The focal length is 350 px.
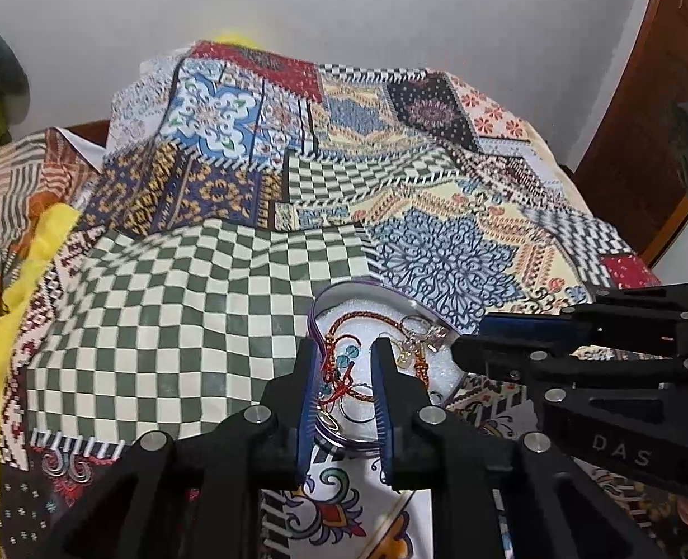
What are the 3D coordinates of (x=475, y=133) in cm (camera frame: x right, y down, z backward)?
(24.2, -26.7, -56.1)

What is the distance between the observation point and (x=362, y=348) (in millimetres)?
195

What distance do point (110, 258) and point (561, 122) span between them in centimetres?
217.4

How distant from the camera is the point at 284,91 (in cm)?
47.9

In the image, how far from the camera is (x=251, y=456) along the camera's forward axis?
70mm

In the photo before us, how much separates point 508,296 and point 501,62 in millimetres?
1545

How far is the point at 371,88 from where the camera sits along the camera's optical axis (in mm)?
618

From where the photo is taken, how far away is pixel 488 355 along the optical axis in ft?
0.45

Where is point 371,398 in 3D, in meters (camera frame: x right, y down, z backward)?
(0.014, 0.064, -0.175)

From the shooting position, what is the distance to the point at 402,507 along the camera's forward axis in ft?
0.50

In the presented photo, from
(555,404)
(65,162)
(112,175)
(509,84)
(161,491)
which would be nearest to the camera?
(161,491)

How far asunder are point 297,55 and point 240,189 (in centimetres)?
104.9

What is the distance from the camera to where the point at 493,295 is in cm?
24.6

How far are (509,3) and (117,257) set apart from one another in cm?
165.9

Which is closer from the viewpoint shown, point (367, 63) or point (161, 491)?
point (161, 491)

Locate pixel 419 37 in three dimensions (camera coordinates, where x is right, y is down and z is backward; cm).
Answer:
(30.2, -96.8, -110.5)

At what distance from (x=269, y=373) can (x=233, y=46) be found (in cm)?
57.8

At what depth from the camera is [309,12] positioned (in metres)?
0.95

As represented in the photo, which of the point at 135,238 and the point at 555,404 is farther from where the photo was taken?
the point at 135,238

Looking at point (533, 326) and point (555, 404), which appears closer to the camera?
point (555, 404)

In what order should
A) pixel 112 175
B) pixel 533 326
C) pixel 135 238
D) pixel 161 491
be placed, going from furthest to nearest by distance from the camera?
pixel 112 175 > pixel 135 238 > pixel 533 326 > pixel 161 491

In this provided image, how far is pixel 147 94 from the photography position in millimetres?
359

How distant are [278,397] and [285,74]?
0.61 metres
